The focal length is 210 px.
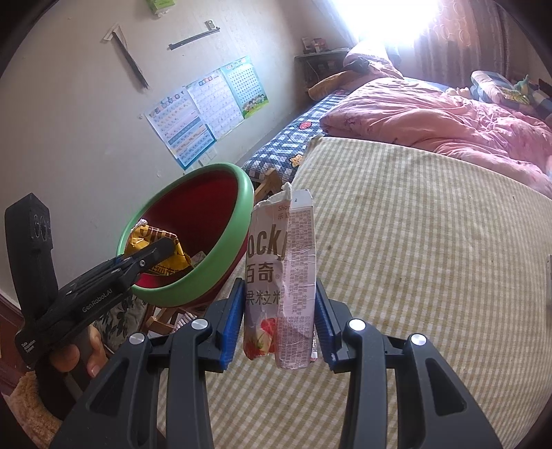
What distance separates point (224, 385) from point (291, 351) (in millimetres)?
144

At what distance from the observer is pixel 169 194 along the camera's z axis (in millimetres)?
365

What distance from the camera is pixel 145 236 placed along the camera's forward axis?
16.7 cm

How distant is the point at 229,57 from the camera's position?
138.2 centimetres

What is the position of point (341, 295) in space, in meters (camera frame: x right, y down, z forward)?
(0.064, 0.062, 0.196)

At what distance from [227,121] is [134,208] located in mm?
1067

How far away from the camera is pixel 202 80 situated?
131.4 centimetres

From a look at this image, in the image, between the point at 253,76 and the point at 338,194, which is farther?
the point at 253,76

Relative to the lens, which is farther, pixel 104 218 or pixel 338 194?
pixel 104 218

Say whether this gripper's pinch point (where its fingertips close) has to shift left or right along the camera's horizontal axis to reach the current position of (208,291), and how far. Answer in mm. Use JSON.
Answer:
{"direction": "left", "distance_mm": 79}

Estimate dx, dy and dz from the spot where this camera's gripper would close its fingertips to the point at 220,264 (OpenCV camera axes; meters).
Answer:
(-0.062, -0.003, 0.092)

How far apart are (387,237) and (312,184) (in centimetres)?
13.5

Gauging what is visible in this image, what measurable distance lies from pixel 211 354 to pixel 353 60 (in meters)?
2.29

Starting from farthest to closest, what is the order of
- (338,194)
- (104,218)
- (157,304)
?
(104,218) → (338,194) → (157,304)

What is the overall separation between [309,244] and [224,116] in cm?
188.4

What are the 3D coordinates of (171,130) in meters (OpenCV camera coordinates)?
(-0.783, -0.765, 1.308)

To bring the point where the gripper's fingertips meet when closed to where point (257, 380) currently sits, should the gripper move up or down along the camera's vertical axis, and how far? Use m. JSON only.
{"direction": "down", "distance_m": 0.106}

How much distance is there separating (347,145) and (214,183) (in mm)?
246

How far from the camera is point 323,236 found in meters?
0.24

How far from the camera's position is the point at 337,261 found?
0.22 m

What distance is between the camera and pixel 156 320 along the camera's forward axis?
1.988 feet

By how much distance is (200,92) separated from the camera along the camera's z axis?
1.35 m

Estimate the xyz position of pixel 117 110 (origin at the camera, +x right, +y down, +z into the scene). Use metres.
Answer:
(-1.051, -0.810, 0.922)

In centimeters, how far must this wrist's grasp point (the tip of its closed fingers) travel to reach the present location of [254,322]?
3.3

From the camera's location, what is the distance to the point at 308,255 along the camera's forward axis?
4.07 inches

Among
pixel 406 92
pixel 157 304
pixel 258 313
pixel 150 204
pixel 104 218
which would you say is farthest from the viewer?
pixel 104 218
